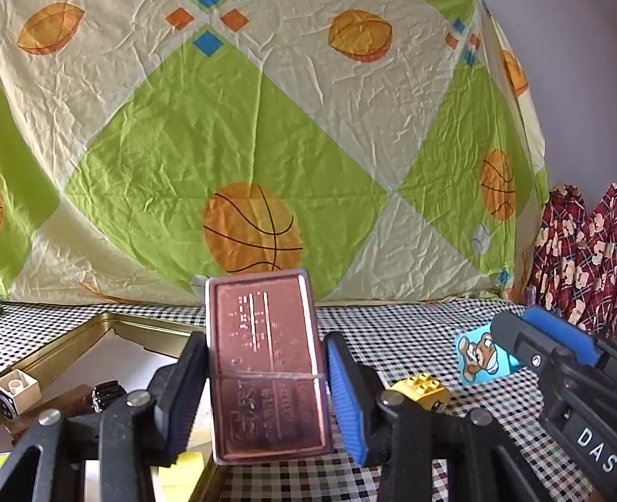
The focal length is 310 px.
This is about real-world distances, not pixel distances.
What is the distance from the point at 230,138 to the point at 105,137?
19.1 centimetres

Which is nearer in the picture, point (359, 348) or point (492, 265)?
point (359, 348)

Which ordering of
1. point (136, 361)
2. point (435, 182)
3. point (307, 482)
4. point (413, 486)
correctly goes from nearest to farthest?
point (413, 486)
point (307, 482)
point (136, 361)
point (435, 182)

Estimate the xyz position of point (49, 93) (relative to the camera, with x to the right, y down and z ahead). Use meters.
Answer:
(-0.394, -0.259, 0.307)

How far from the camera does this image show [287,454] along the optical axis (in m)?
0.088

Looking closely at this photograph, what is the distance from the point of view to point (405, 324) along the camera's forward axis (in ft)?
1.588

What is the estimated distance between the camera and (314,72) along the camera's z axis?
0.442 metres

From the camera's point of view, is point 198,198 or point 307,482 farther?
point 198,198

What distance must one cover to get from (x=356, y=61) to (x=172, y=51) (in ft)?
0.998

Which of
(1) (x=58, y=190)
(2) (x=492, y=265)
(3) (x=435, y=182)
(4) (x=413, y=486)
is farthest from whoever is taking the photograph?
(2) (x=492, y=265)

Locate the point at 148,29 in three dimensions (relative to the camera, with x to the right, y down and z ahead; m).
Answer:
(-0.235, -0.356, 0.345)

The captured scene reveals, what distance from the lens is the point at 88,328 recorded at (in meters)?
0.269

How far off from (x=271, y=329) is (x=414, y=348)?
0.355m

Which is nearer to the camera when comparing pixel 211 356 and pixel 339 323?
pixel 211 356

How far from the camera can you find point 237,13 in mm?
385

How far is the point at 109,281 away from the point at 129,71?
1.111ft

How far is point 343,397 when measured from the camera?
8.7cm

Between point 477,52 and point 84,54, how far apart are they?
798mm

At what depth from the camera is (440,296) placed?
58.4cm

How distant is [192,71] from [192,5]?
0.443 ft

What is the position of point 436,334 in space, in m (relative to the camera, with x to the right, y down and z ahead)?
(0.209, 0.129, 0.453)

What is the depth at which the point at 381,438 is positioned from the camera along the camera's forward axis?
67 millimetres

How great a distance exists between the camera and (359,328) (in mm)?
461
